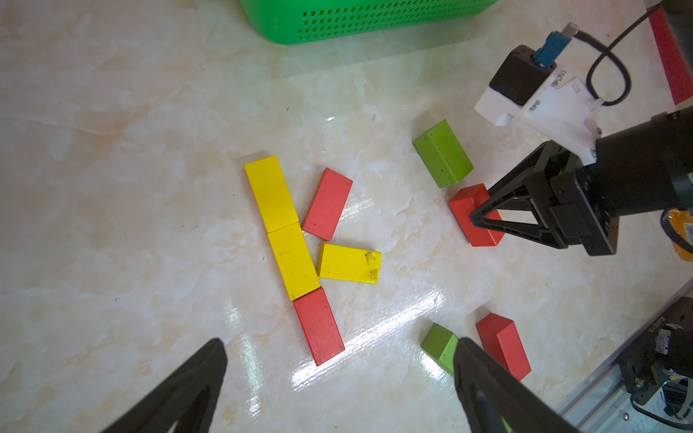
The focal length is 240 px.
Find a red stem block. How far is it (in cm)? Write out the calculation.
Location: (318, 325)
Edge pixels: (307, 294), (331, 358)
Size in the image = sqrt((331 - 307)**2 + (358 - 294)**2) = 68 px
Physical size ~ 6.0 cm
Distance = focal length * physical size / size in the image = 240 * 6.0 / 68 = 21.2 cm
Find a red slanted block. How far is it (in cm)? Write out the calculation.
Location: (327, 204)
Edge pixels: (314, 235), (340, 174)
Size in the image = sqrt((340 - 314)**2 + (235 - 174)**2) = 66 px
Physical size ~ 6.0 cm
Distance = focal length * physical size / size in the image = 240 * 6.0 / 66 = 21.8 cm
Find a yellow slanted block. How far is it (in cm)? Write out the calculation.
Location: (349, 264)
Edge pixels: (319, 260), (380, 268)
Size in the image = sqrt((380 - 319)**2 + (268 - 260)**2) = 62 px
Physical size ~ 6.1 cm
Distance = focal length * physical size / size in the image = 240 * 6.1 / 62 = 23.6 cm
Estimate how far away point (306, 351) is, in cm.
22.8
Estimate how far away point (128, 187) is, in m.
0.199
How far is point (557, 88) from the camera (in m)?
0.167
